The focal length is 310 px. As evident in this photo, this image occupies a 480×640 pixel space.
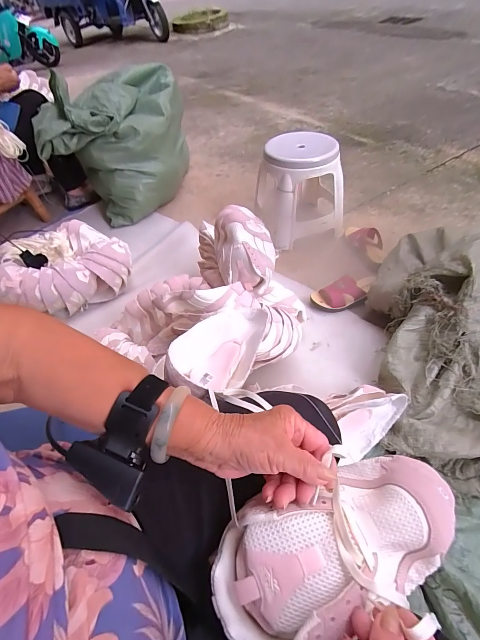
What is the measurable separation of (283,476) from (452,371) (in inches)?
23.67

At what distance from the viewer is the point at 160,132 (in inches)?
45.39

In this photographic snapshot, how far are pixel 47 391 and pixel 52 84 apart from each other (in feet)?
4.12

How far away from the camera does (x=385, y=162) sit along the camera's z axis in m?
1.54

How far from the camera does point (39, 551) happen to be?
0.584 ft

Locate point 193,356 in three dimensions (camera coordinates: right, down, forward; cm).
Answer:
(-8.3, 6.6, 56.0)

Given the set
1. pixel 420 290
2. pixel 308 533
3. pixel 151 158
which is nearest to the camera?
pixel 308 533

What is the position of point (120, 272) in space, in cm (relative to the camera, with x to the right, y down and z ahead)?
(-38.6, -15.5, 101.2)

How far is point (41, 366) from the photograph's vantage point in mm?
251

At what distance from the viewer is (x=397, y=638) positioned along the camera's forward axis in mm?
210

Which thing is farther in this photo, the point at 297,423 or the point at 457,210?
the point at 457,210

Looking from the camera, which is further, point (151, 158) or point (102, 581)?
point (151, 158)

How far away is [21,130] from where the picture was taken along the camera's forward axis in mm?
1251

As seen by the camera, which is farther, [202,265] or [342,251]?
[342,251]

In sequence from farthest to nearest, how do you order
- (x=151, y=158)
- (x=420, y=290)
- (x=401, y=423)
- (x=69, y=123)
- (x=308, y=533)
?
(x=151, y=158) > (x=69, y=123) > (x=420, y=290) > (x=401, y=423) > (x=308, y=533)

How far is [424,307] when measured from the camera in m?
0.76

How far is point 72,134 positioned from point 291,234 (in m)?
0.82

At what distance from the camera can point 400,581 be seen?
26.3cm

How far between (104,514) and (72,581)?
0.177 ft

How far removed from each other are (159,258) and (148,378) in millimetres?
965

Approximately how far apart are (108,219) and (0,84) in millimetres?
544

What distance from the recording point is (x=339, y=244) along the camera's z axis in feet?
3.69

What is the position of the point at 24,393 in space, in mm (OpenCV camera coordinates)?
(-178, 61, 259)
